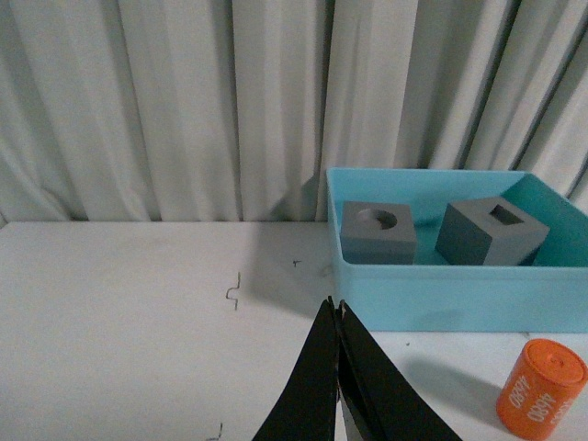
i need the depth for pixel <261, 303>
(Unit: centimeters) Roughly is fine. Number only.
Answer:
46
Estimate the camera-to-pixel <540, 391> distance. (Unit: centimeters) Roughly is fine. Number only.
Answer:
29
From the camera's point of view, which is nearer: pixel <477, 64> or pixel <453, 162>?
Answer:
pixel <477, 64>
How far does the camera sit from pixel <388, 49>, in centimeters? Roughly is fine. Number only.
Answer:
45
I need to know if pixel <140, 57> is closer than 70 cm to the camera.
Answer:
yes
